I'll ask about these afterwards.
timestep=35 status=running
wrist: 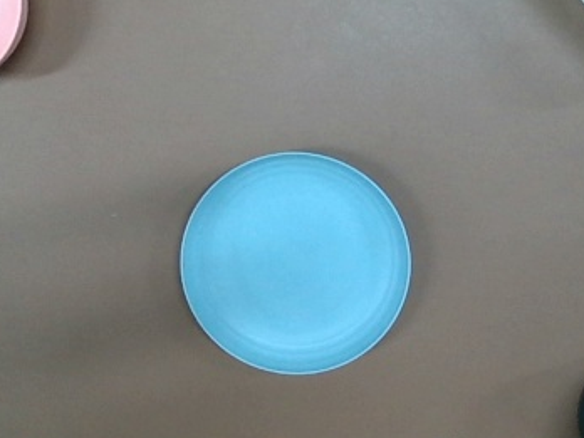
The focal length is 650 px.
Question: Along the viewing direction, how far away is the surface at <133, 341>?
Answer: 60.7 centimeters

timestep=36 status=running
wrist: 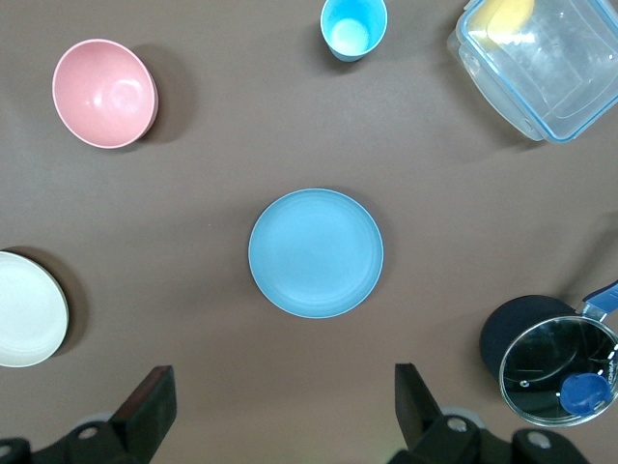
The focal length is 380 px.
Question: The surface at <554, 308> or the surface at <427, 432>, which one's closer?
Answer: the surface at <427, 432>

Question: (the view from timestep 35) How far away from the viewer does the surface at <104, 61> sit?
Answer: 55.6 centimeters

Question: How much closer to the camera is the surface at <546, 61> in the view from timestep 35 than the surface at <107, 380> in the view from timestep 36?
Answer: 9.7 centimeters

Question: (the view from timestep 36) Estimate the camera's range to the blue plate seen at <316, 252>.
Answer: 57.2 centimeters

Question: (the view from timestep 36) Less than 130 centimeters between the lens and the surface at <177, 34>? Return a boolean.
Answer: true

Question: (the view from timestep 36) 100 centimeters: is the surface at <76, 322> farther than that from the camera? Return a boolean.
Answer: false

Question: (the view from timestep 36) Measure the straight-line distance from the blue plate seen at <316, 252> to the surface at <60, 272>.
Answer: 41.8 centimeters

